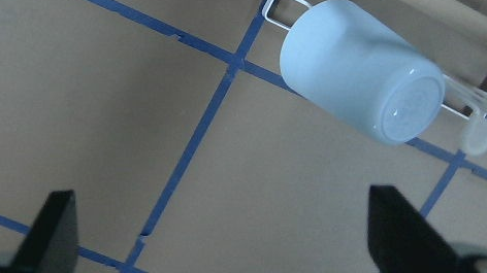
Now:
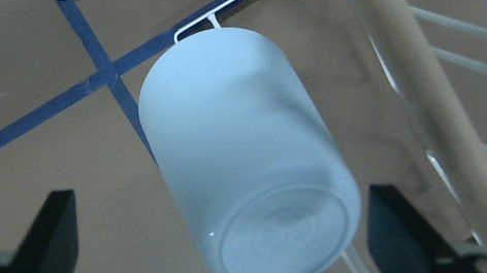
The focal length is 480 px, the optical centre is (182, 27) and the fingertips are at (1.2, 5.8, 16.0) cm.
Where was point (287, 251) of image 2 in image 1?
[416, 115]
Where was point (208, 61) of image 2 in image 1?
[315, 40]
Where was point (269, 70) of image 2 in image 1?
[352, 25]
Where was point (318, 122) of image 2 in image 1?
[397, 41]
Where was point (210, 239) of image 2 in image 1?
[375, 129]
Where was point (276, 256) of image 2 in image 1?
[411, 119]
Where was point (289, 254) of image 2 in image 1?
[418, 116]
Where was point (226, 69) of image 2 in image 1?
[329, 39]
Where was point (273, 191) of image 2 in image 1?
[396, 92]
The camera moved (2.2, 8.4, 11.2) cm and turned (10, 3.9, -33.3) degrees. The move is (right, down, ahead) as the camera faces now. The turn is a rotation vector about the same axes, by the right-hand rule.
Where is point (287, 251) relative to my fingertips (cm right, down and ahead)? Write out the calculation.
In image 1: (416, 115)
Lens distortion: small
Without the rotation = (416, 115) rotated by (-10, -3.9, 33.3) degrees = (280, 310)
Disparity in y = 310 - 251 = 59 px
Pixels from centre = 310 - 27 = 283 px
Depth = (focal length * move down - pixels from centre * move ahead) / disparity = (480 * 8.4 - 283 * 11.2) / 59 = (4032 - 3169.6) / 59 = 862.4 / 59 = 14.6 cm
Right of the camera = (x - centre x) * depth / focal length = (287 - 182) * 14.6 / 480 = 3.2 cm
Down from the camera = (y - centre y) * depth / focal length = (251 - 27) * 14.6 / 480 = 6.8 cm
From the fingertips = (right, down, depth) - fingertips = (3.2, 6.8, 14.6) - (1.2, 5.8, 16.0) = (2.0, 1.0, -1.4) cm
Between the fingers? yes
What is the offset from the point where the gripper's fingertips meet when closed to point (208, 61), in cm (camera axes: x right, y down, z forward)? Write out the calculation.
In image 1: (315, 40)
Lens distortion: small
Without the rotation = (315, 40) rotated by (-10, -3.9, 33.3) degrees = (233, 183)
Disparity in y = 183 - 61 = 122 px
Pixels from centre = 183 - 27 = 156 px
Depth = (focal length * move down - pixels from centre * move ahead) / disparity = (480 * 8.4 - 156 * 11.2) / 122 = (4032 - 1747.2) / 122 = 2284.8 / 122 = 18.7 cm
Right of the camera = (x - centre x) * depth / focal length = (208 - 182) * 18.7 / 480 = 1.0 cm
Down from the camera = (y - centre y) * depth / focal length = (61 - 27) * 18.7 / 480 = 1.3 cm
From the fingertips = (right, down, depth) - fingertips = (1.0, 1.3, 18.7) - (1.2, 5.8, 16.0) = (-0.2, -4.5, 2.7) cm
Between the fingers? no
